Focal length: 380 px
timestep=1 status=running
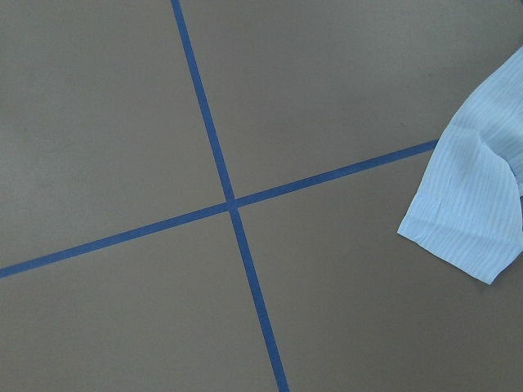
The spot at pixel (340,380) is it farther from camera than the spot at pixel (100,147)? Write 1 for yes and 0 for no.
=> 0
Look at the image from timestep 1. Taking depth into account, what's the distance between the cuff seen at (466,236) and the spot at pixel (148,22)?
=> Somewhere around 441 mm.
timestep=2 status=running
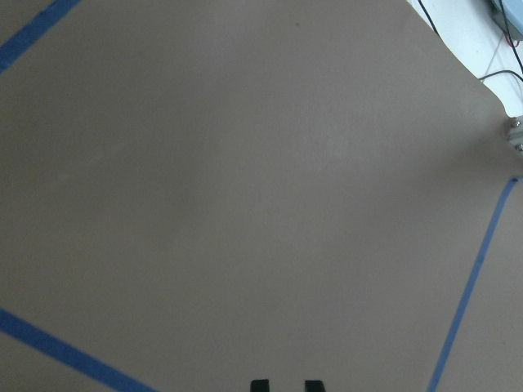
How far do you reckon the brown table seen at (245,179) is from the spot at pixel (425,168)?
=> It's about 184 mm.
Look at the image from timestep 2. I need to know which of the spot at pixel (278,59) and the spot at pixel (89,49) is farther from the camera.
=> It would be the spot at pixel (278,59).
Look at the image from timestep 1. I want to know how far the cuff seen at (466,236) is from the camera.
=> Roughly 384 mm.
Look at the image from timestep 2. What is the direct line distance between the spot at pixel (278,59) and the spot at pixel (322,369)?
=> Approximately 237 mm.
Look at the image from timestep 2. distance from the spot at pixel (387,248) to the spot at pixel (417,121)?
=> Straight line: 126 mm.
